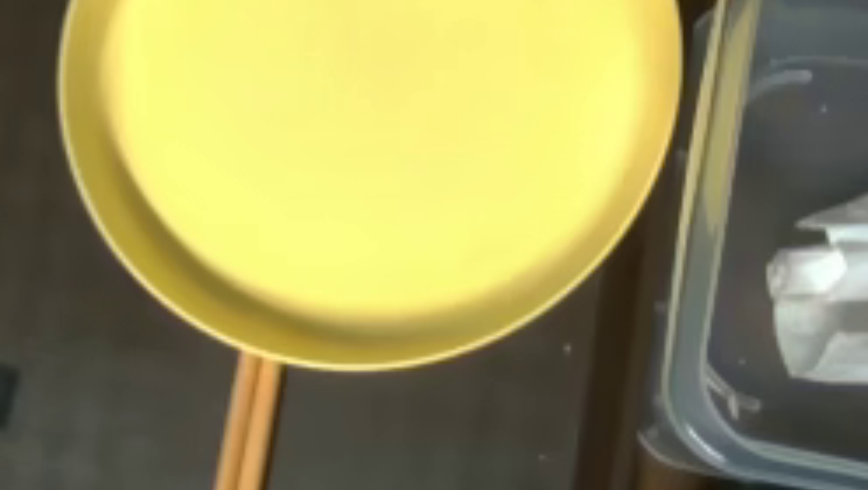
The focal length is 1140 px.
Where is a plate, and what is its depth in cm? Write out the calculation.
Pixel: (376, 33)
Edge pixels: (61, 68), (680, 68)
Apparent size = 680 - 61 = 619 px
Physical size ~ 18.8 cm
Distance from the camera = focal length * physical size / apparent size = 1140 * 18.8 / 619 = 34.6 cm
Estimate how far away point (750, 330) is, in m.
0.327
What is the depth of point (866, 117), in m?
0.329
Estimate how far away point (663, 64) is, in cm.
33.0
